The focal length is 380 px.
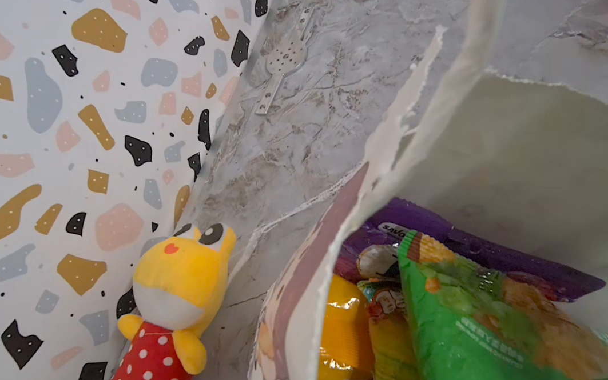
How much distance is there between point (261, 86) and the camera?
58.7 centimetres

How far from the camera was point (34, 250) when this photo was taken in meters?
0.392

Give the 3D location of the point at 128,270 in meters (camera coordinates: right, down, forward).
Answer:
(-0.220, 0.097, 0.485)

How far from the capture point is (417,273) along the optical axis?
0.153 meters

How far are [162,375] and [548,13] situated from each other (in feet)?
1.811

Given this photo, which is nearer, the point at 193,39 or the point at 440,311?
the point at 440,311

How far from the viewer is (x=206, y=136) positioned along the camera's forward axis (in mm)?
591

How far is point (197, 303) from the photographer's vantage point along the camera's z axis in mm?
362

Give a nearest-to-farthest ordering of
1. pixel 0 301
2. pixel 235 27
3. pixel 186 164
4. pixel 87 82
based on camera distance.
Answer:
pixel 0 301 → pixel 87 82 → pixel 186 164 → pixel 235 27

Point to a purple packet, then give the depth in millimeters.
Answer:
(488, 248), 181 millimeters

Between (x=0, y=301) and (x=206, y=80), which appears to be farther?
(x=206, y=80)

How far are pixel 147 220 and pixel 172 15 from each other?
25.7 cm

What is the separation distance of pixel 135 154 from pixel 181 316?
0.218 m

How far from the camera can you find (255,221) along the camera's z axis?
466mm

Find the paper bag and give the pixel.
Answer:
(548,166)

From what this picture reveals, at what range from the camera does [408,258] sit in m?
0.159

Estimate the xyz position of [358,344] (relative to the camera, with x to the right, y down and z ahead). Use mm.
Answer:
(26, 69, 177)

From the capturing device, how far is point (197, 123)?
0.576 meters

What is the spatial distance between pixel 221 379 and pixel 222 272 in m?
0.102
